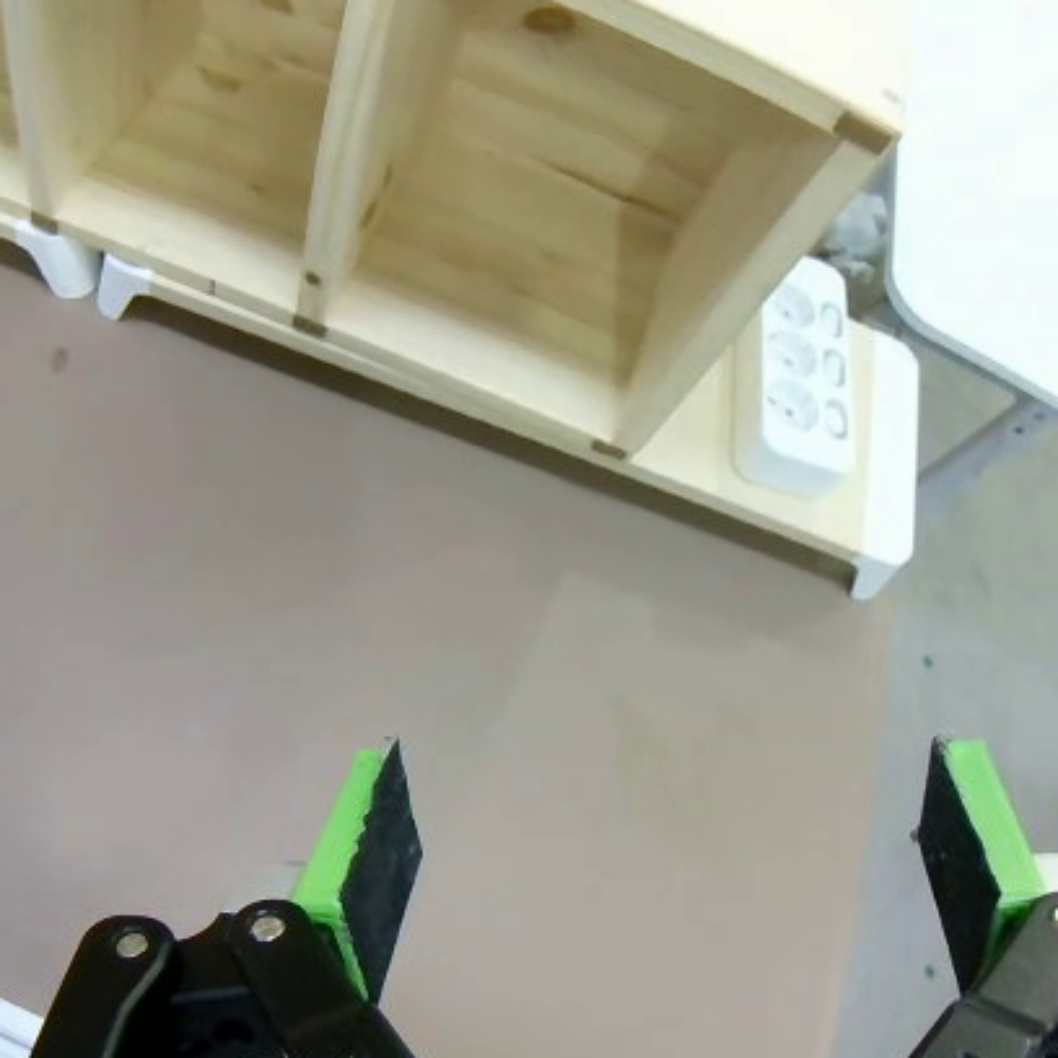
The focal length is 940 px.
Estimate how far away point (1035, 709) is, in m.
1.886
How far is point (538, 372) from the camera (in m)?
0.546
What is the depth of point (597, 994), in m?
0.477
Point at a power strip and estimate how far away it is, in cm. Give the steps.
Position in the image: (812, 372)
Opposite edges: (737, 377), (849, 377)
Size in the image = 849 - 737 = 112 px
True size ≈ 7.7 cm
Depth = focal length * true size / size in the image = 940 * 7.7 / 112 = 64.6 cm
